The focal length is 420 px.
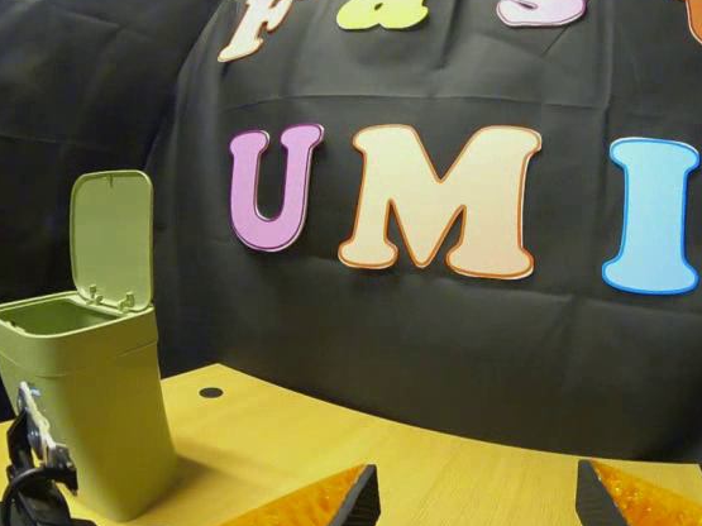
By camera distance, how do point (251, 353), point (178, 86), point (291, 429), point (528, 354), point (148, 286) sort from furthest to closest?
point (178, 86) → point (251, 353) → point (291, 429) → point (528, 354) → point (148, 286)

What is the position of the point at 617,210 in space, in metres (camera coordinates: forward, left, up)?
(0.557, -0.437, 0.109)

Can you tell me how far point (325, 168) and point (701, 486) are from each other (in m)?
1.021

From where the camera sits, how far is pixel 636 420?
1.722 ft

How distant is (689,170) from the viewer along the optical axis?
48.6 centimetres

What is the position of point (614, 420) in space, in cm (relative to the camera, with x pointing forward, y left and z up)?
(54.8, -44.9, -32.5)

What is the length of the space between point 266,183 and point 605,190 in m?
0.721

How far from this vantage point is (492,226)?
0.669 metres

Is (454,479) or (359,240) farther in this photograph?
(359,240)

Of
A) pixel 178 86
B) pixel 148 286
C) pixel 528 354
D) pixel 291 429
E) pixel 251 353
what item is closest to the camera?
pixel 148 286

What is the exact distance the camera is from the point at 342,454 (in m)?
0.639

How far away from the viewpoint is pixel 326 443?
0.675 meters

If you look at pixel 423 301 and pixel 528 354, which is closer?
pixel 528 354

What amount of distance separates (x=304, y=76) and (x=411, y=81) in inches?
11.38

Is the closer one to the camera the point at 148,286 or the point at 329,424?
the point at 148,286

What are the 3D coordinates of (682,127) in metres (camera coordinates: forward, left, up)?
(0.492, -0.556, 0.298)

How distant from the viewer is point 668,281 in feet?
1.658

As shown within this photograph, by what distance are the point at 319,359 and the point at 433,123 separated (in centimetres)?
60.1

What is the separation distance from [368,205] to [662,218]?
548mm

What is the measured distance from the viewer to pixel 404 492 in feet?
1.719

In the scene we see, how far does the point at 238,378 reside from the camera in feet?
3.136

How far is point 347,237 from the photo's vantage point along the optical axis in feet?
2.665

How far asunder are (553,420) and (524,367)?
132 mm
